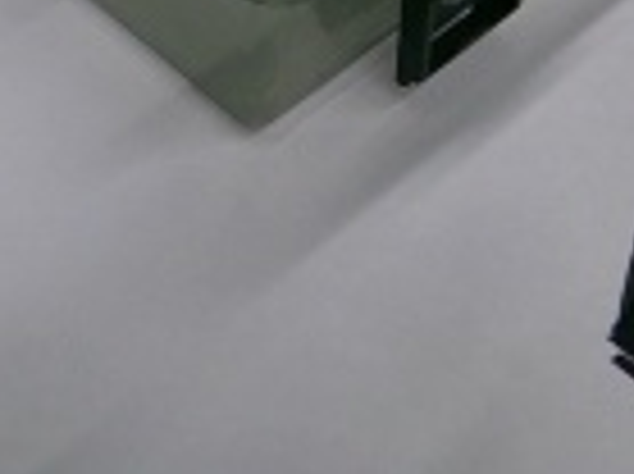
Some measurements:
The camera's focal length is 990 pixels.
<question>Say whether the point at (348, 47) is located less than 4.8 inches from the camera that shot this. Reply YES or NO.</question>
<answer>NO.</answer>
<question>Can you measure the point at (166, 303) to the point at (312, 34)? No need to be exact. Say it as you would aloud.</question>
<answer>Two inches.</answer>
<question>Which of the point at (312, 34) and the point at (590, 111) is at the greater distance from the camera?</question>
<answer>The point at (590, 111).</answer>
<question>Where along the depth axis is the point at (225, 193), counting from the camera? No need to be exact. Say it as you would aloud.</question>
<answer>Six inches.</answer>
